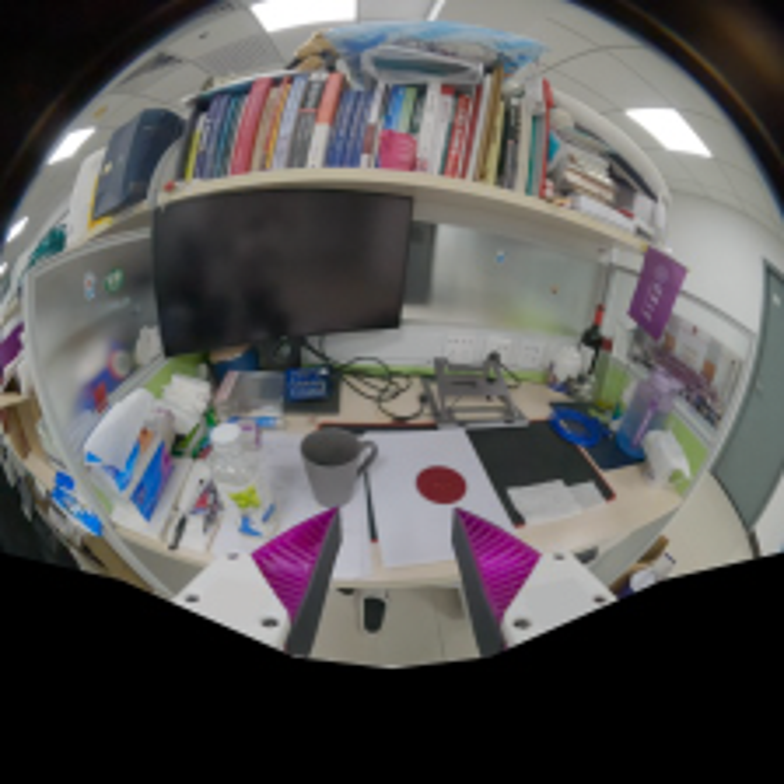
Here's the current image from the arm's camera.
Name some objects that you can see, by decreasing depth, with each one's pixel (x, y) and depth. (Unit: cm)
1. metal laptop stand: [453, 379], 77.3 cm
2. black desk mat: [607, 453], 58.4 cm
3. black desk mat: [509, 456], 57.5 cm
4. black monitor: [257, 264], 52.1 cm
5. red round coaster: [439, 484], 49.8 cm
6. gray mug: [330, 460], 47.0 cm
7. white paper sheet: [411, 530], 41.6 cm
8. clear plastic bottle: [239, 470], 30.2 cm

